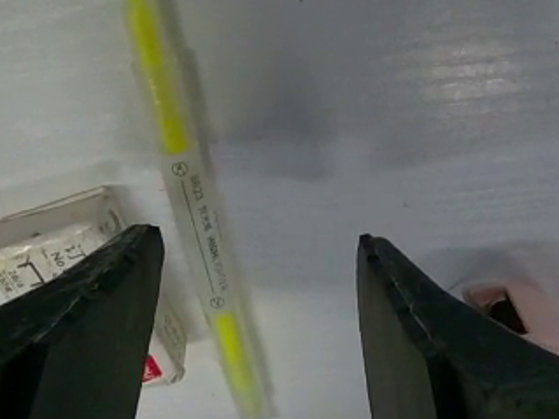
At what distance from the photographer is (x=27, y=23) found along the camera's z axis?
143mm

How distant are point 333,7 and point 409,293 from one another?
0.222 ft

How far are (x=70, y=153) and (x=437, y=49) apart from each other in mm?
87

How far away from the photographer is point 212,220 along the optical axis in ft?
0.56

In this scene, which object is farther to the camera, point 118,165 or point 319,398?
point 319,398

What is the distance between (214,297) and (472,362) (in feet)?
0.38

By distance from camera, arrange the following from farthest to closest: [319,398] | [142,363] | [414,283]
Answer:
[319,398] → [142,363] → [414,283]

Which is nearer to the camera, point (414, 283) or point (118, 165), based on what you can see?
point (414, 283)

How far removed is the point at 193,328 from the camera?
0.19 m

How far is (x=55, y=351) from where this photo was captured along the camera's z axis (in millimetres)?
86

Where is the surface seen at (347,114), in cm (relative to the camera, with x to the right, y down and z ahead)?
(1.6, -2.2, 15.8)

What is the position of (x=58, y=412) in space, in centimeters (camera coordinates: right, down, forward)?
(-2.8, 2.6, 8.8)

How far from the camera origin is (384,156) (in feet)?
0.54

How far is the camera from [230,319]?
7.49 inches

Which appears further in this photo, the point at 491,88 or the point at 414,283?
the point at 491,88

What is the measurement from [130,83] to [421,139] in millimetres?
68

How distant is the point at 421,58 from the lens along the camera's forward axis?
0.494ft

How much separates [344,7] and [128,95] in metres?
0.05

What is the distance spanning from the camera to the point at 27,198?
0.548 feet

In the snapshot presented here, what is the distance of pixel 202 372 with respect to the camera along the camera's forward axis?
0.662ft

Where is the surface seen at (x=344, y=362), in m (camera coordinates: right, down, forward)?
(0.019, 0.044, 0.202)

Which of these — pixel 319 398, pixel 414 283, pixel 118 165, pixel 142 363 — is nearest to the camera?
pixel 414 283

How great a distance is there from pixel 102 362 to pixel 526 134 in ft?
0.36
